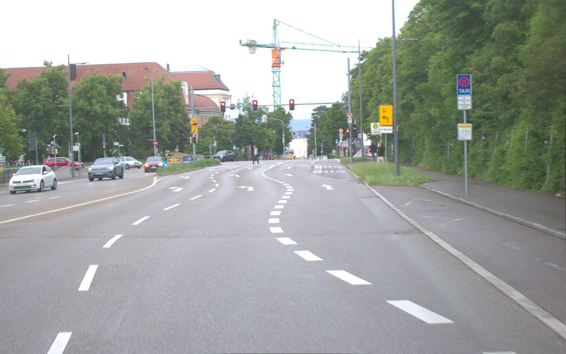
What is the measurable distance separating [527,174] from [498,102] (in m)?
7.36

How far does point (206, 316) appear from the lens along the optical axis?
9.75 m

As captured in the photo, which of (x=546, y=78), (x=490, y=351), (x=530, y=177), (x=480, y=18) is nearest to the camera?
(x=490, y=351)

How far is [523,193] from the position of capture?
96.1 feet

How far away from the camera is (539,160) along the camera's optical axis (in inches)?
1275

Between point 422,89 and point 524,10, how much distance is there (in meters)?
31.0

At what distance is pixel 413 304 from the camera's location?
34.1 feet

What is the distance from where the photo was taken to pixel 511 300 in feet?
34.4

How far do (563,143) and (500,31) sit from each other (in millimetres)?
15896

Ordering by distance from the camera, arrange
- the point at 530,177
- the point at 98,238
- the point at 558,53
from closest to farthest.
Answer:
the point at 98,238
the point at 558,53
the point at 530,177

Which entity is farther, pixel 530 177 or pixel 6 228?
pixel 530 177

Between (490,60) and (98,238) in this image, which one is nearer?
(98,238)

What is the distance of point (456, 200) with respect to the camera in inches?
1173

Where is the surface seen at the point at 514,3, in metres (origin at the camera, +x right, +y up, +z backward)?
(9.69, 7.00, -41.99)

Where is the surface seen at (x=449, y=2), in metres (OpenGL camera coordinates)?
(7.97, 8.03, -47.90)

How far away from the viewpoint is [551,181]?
104 feet

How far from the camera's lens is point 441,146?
62137 mm

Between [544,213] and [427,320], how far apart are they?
12.9 m

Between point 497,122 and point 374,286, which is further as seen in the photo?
point 497,122

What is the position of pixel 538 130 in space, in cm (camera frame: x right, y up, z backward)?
(817, 134, -3204)

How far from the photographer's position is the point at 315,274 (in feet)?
42.3

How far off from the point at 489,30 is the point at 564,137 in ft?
51.6

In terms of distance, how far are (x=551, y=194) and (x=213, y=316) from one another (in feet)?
68.3
